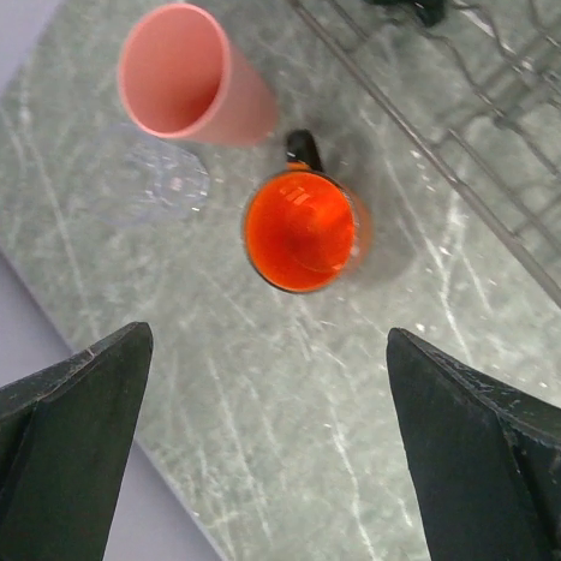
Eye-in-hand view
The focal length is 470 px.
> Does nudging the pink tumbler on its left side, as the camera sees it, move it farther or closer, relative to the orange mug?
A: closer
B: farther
A
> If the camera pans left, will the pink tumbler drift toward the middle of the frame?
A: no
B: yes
B
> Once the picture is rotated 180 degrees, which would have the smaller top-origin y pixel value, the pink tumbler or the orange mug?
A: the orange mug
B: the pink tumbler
A
